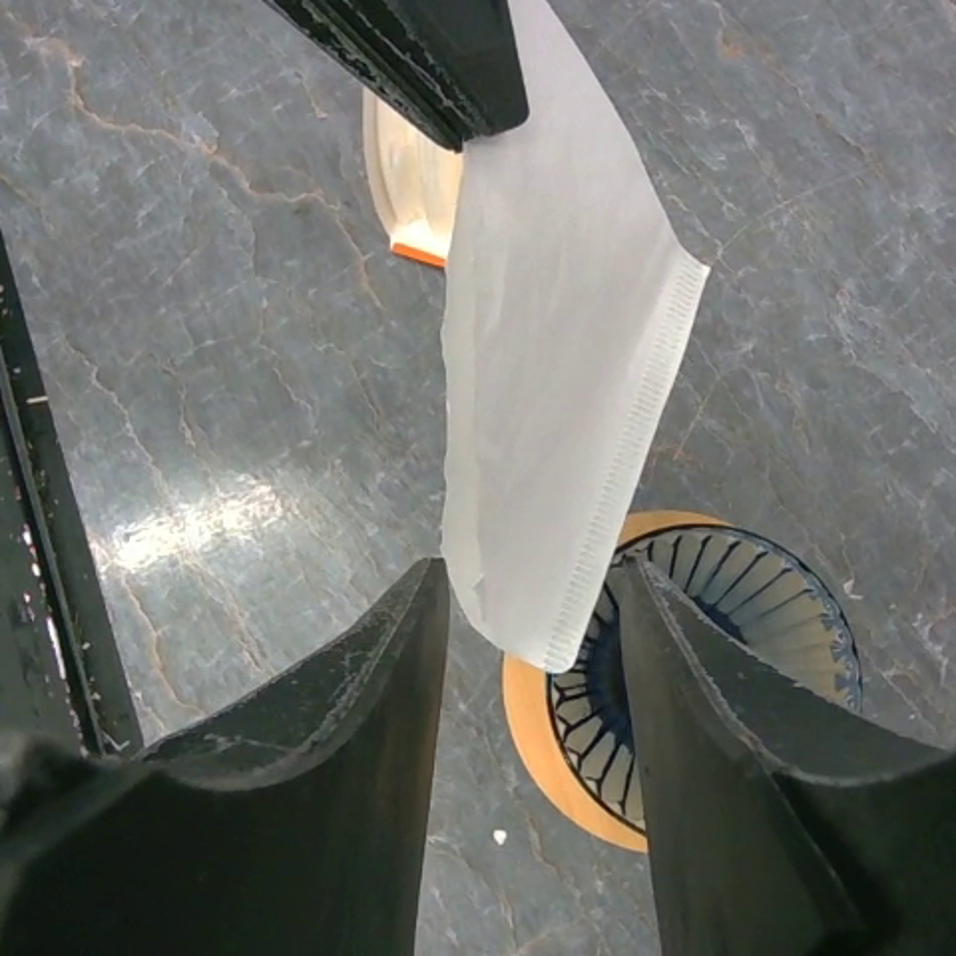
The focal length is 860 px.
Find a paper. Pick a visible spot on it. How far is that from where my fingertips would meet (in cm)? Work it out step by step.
Where the fingertips would meet: at (532, 581), depth ≈ 14.9 cm
Paper: at (574, 273), depth ≈ 16.2 cm
Ahead = object depth − fingertip depth = 16.2 − 14.9 = 1.3 cm
Right of the fingertips ≈ 0.8 cm
Down from the fingertips ≈ -5.6 cm
Straight-line distance = √(ahead² + right² + down²) = √(1.3² + 0.8² + (-5.6)²) = 5.8 cm
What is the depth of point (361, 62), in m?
0.119
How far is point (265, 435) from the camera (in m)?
0.458
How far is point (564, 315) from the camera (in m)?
0.163
